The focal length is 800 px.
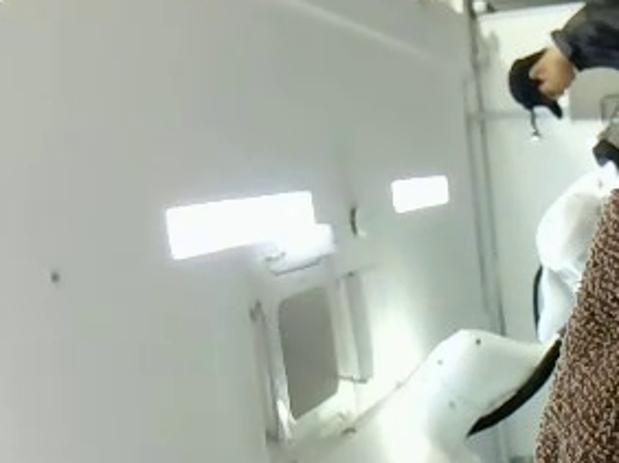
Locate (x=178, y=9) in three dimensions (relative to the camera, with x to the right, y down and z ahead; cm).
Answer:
(-48.4, -80.6, 282.4)

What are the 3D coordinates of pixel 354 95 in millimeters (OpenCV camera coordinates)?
(221, -707, 4105)

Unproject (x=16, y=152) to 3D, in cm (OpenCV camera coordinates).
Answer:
(-79.4, -22.6, 207.5)

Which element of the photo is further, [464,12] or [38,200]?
[464,12]

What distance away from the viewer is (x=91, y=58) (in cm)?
237.7

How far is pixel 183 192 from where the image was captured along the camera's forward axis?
273.0 centimetres

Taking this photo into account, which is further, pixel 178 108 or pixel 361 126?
pixel 361 126

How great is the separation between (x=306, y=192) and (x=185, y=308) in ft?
3.396

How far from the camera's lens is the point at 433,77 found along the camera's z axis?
521.5cm

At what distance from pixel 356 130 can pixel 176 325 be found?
1.813m

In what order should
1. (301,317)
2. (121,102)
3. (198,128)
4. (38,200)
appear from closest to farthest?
(38,200) → (121,102) → (198,128) → (301,317)

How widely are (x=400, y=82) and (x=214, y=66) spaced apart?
194.5 centimetres

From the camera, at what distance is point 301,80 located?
3620mm

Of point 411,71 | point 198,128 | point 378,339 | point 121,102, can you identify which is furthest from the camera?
point 411,71

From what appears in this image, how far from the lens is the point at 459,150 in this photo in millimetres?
5457

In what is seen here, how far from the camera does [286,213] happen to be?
334.2 cm

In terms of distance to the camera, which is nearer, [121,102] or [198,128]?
[121,102]

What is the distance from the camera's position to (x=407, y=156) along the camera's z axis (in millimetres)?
4632

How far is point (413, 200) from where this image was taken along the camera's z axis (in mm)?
4659

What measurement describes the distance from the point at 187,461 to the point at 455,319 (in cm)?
285.8

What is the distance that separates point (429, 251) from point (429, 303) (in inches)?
12.67

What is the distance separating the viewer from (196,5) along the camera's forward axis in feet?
9.556

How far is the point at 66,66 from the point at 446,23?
372.4cm
